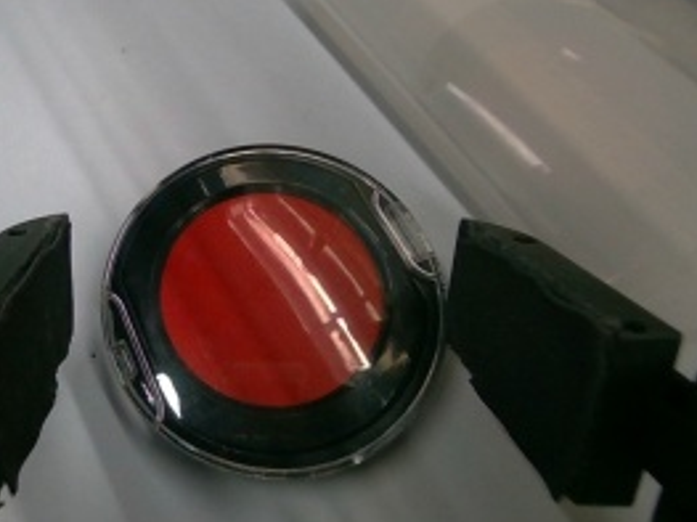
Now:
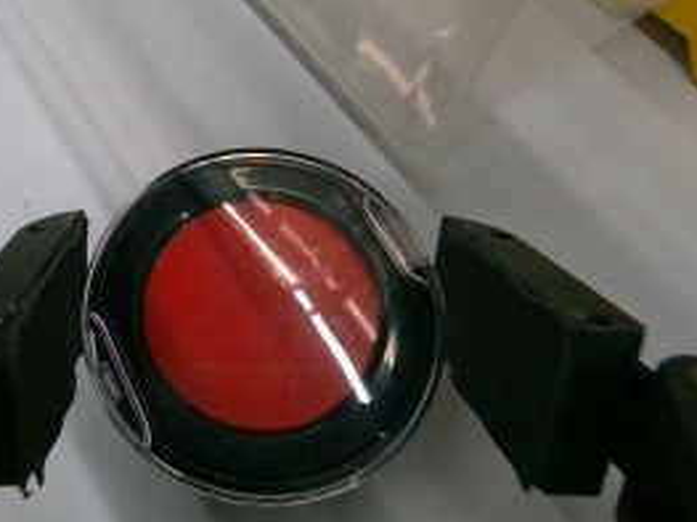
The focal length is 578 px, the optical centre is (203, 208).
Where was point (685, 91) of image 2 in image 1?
out of view
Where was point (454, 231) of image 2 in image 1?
on the gripper
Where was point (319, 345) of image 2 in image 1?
moved
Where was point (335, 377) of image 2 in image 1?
moved
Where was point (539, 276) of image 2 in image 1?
on the gripper
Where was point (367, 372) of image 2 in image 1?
moved
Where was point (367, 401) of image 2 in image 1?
moved
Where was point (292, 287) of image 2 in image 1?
moved
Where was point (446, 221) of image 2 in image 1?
on the gripper
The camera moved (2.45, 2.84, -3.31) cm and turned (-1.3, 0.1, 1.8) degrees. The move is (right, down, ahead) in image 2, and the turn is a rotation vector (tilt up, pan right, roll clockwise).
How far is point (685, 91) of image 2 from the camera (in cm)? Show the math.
In image 1: out of view, so can't triangulate
Depth by eye ≈ 14.8 cm
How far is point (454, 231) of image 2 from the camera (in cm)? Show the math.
In image 1: it moves with the camera, so can't triangulate
Depth by eye ≈ 9.2 cm
